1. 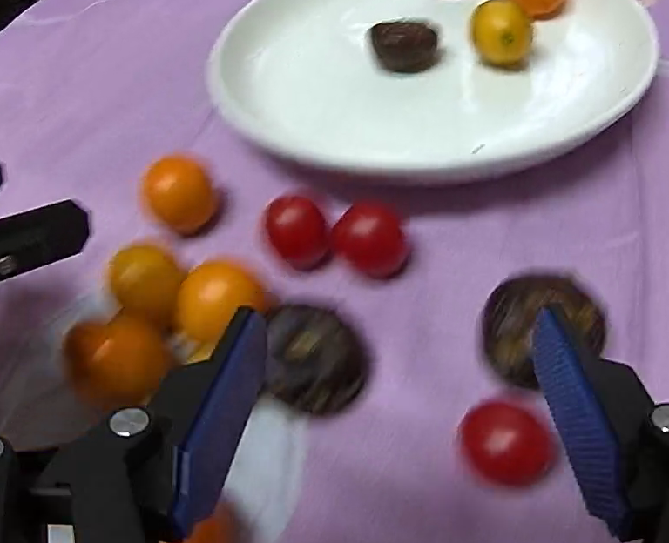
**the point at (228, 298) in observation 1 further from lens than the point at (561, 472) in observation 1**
yes

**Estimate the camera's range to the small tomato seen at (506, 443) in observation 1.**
roughly 14.6 cm

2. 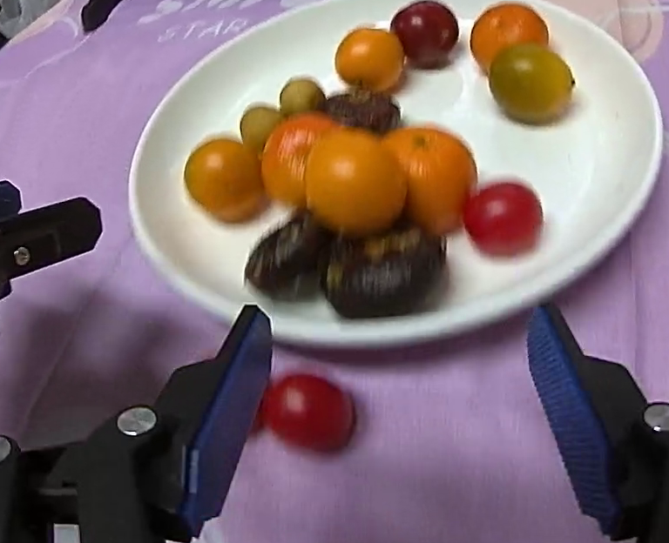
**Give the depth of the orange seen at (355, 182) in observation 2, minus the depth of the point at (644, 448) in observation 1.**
10.3 cm

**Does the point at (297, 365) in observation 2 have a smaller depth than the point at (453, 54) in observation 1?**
yes

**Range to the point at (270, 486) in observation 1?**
roughly 17.6 cm

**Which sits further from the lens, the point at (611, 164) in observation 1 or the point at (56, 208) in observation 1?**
the point at (611, 164) in observation 1

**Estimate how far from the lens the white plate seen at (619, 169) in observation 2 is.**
roughly 20.2 cm

